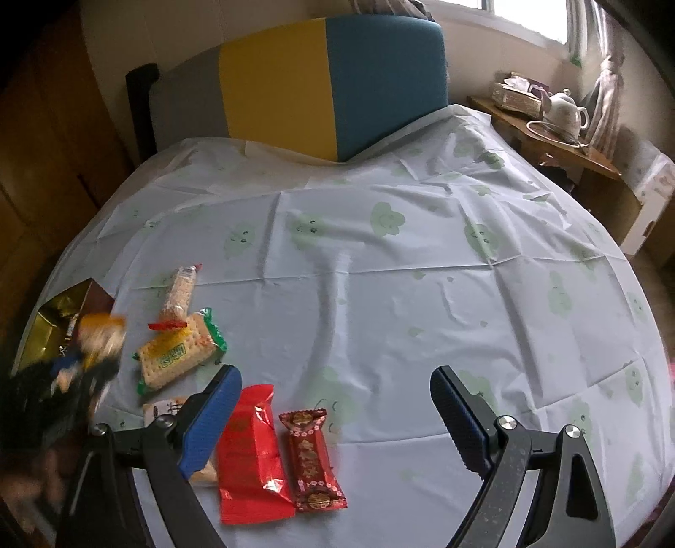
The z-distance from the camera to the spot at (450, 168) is 20.2 inches.
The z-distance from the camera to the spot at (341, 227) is 12.4 inches.
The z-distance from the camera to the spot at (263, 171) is 27.7 inches.
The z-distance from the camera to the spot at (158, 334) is 9.7 inches.
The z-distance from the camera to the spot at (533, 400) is 6.6 inches.
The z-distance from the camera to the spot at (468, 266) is 10.3 inches.
